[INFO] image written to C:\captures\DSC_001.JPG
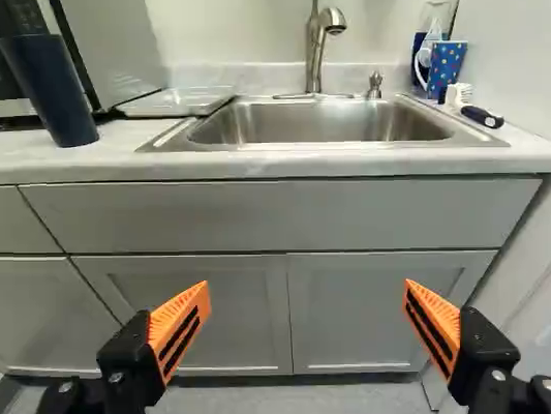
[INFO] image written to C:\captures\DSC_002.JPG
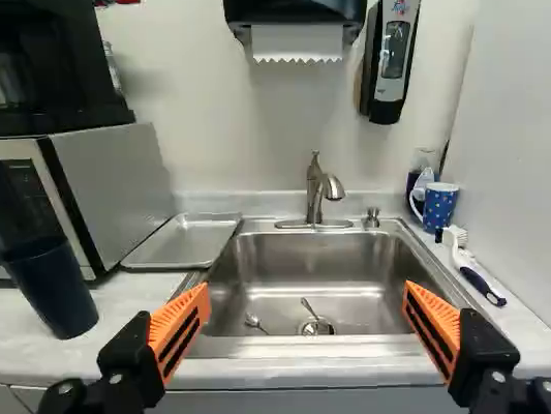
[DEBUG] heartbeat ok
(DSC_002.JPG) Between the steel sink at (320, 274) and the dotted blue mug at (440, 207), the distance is 41.1 centimeters.
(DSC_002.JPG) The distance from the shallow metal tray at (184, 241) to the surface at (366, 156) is 64.0 centimeters.
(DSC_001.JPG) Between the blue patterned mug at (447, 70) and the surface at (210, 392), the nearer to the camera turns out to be the blue patterned mug at (447, 70).
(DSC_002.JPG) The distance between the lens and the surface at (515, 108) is 47.7 centimeters.
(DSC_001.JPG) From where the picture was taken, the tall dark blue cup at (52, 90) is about 43.7 centimeters away.
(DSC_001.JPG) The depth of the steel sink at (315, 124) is 79.5 centimeters.
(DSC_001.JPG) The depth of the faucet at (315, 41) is 72.2 centimeters.
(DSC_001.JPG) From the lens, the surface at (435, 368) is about 65.9 centimeters away.
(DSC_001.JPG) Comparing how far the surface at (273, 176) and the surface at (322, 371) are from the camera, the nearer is the surface at (273, 176).
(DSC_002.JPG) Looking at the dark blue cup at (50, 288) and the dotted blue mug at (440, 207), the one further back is the dotted blue mug.
